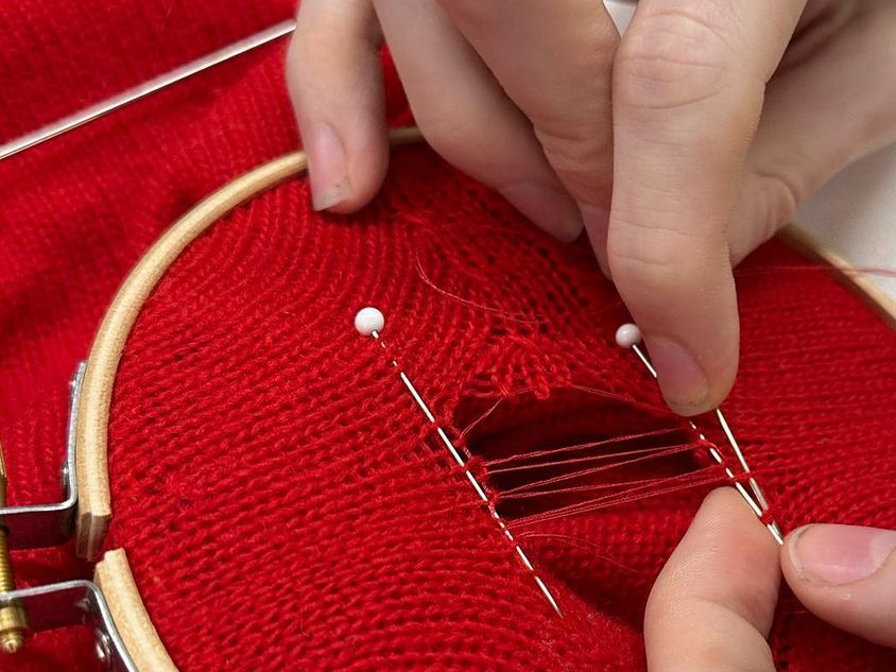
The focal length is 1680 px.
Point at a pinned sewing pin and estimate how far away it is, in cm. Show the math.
Pixel: (374, 331)
Opposite edges: (361, 310), (560, 613)
Span in the image = √((560 - 361)² + (613 - 310)²) = 363 px
True span ≈ 4.6 cm
Distance = focal length · true span / span in the image = 1680 · 4.6 / 363 = 21.3 cm
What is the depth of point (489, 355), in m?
0.22
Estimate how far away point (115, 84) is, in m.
0.27
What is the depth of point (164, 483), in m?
0.20
